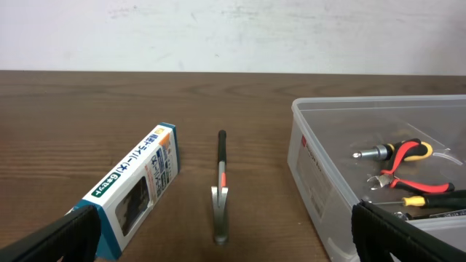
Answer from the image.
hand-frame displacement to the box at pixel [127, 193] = Left: 99 millimetres / down: 75 millimetres / forward: 100 millimetres.
